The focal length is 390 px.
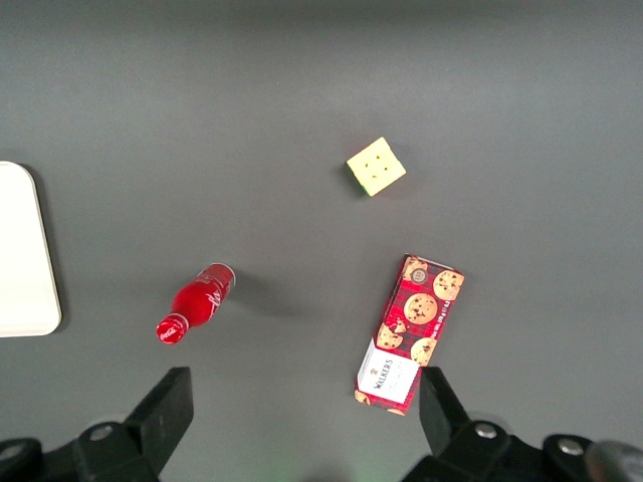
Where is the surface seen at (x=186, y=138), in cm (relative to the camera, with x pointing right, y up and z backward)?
(-20.0, 14.8, -55.2)

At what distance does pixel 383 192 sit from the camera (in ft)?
1.866

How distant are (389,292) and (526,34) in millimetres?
412

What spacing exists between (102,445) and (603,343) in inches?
29.05

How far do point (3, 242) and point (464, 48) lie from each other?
2.399ft

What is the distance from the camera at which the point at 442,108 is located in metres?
0.545

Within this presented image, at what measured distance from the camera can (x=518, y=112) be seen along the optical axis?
547 millimetres

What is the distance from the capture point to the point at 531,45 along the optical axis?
52.9 cm

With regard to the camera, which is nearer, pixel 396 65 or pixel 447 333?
pixel 396 65

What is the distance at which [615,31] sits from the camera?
52.6 cm

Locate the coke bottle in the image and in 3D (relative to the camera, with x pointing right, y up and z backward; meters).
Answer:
[198, 302], at (-0.156, -0.075, -0.470)

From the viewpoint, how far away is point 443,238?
58.3 centimetres

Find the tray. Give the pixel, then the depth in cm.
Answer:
(22, 252), 58.3 cm

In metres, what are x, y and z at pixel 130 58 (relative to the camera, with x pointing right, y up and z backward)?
(-0.271, 0.252, -0.529)

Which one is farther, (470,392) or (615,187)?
(470,392)

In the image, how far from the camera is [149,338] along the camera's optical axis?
61.5 cm

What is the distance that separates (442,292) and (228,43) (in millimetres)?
460

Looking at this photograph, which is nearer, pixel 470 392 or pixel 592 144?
pixel 592 144

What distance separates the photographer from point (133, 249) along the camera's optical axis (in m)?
0.585
